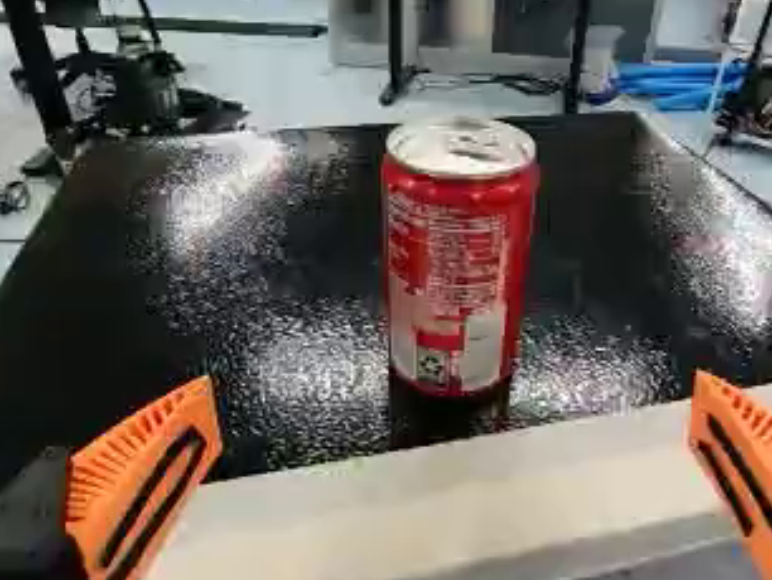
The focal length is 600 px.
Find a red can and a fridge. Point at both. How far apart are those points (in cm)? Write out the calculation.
Red can: pixel (460, 263), depth: about 21.2 cm
Fridge: pixel (230, 273), depth: about 32.3 cm
Offset across the image: about 12.1 cm
Depth offset = 32.3 - 21.2 = 11.1 cm
Distance = sqrt(offset across the image^2 + depth offset^2) = sqrt(12.1^2 + 11.1^2) = 16.4 cm
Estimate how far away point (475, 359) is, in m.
0.238
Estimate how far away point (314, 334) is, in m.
0.287
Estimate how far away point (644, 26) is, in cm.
307.2
